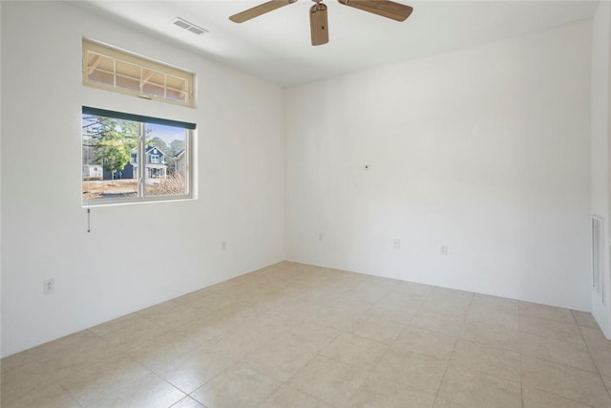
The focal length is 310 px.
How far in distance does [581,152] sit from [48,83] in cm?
482

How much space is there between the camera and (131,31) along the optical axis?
3.04 m

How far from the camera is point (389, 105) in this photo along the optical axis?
4090mm

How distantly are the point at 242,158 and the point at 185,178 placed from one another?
34.0 inches

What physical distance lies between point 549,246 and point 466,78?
2.02m

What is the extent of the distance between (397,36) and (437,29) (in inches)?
15.3

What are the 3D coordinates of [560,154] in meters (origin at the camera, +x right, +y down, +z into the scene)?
(2.56, -0.50, 3.11)

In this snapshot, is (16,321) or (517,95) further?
(517,95)

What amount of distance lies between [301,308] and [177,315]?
1.21 metres

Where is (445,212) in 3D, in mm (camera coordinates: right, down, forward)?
(1692, 104, 3760)

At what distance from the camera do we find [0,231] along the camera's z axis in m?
2.28

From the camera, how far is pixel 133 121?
3164mm

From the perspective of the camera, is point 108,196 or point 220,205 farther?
point 220,205

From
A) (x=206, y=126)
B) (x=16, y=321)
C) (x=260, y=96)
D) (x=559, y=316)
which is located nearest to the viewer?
(x=16, y=321)

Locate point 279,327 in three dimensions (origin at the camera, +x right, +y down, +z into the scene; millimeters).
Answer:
(-234, 1097, 2768)

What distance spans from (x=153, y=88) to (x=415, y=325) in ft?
11.6

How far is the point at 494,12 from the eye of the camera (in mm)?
2816

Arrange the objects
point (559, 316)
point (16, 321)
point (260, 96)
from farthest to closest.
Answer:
point (260, 96)
point (559, 316)
point (16, 321)

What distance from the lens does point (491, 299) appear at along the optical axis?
339cm

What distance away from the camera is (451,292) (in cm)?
361

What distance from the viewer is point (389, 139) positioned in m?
4.11

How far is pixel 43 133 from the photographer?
8.14 feet

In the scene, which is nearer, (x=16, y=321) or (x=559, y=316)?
(x=16, y=321)
